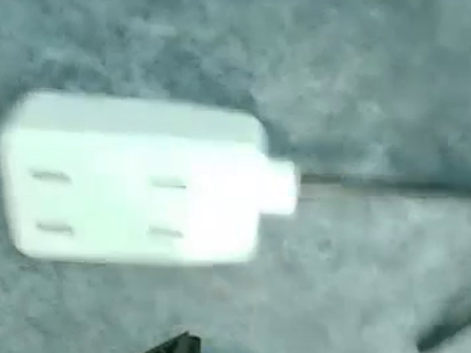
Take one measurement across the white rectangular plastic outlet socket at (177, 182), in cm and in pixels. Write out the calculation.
Physical size: about 6.0 cm
Opposite edges: (0, 173), (299, 189)
Size in pixels = sqrt((299 - 0)^2 + (189 - 173)^2) = 299 px
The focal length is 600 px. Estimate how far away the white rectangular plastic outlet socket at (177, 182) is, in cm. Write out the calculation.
Distance = focal length * physical size / size in pixels = 600 * 6.0 / 299 = 12.0 cm
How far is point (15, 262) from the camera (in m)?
0.148
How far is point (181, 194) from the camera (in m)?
0.114
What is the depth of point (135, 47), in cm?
11.5
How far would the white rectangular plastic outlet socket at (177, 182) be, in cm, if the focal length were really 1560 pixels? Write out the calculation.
Distance = focal length * physical size / size in pixels = 1560 * 6.0 / 299 = 31.3 cm
